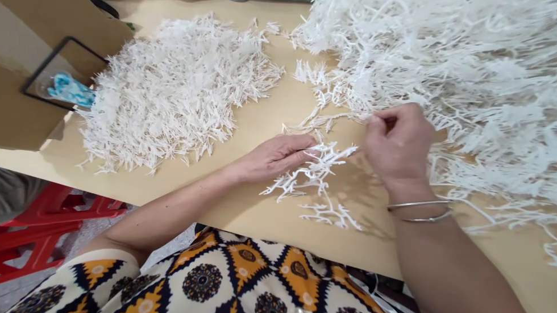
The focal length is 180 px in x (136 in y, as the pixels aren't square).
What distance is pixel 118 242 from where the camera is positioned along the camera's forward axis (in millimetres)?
198

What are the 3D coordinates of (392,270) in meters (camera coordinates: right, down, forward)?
(0.156, 0.216, 0.296)

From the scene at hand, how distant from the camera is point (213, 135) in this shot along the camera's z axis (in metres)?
0.301

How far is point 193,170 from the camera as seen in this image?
11.46 inches

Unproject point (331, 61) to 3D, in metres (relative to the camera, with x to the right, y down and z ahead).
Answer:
(0.089, -0.227, 0.356)

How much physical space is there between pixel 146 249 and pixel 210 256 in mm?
115

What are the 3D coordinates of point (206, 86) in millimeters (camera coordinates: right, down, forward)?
(-127, -161, 292)

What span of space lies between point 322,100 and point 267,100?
0.094m

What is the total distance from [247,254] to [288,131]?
250mm

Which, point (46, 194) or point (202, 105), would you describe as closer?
point (202, 105)

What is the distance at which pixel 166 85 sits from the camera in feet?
0.929

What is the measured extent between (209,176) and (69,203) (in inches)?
56.10

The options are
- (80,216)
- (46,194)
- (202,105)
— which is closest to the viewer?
(202,105)

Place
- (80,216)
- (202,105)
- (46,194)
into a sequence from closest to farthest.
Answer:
(202,105)
(46,194)
(80,216)

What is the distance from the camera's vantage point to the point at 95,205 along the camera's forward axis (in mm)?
760

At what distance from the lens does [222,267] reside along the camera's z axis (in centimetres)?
17.9

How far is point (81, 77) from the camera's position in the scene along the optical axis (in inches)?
10.76

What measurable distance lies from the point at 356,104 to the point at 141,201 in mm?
430

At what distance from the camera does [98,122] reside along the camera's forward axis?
0.278 metres

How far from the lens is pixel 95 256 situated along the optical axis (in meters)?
0.161

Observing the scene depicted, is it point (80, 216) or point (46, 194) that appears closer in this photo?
point (46, 194)

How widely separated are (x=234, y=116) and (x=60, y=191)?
0.937 metres
